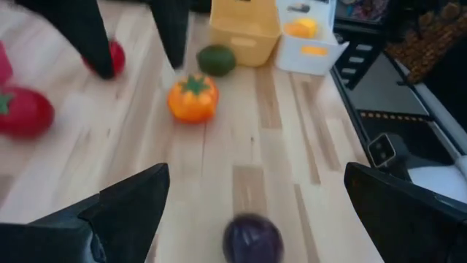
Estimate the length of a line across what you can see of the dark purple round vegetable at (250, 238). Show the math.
True size ≈ 6.0 cm
Edge pixels: (223, 238), (281, 238)
Size in the image = 281 − 223 = 58 px
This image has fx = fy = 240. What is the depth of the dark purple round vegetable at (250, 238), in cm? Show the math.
Distance from the camera = focal length × true size / size in the image = 240 × 6.0 / 58 = 24.8 cm
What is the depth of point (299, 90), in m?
0.472
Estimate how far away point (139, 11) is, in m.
0.553
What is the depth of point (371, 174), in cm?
9.0
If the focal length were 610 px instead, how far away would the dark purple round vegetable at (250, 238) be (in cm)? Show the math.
Distance from the camera = focal length × true size / size in the image = 610 × 6.0 / 58 = 63.1 cm
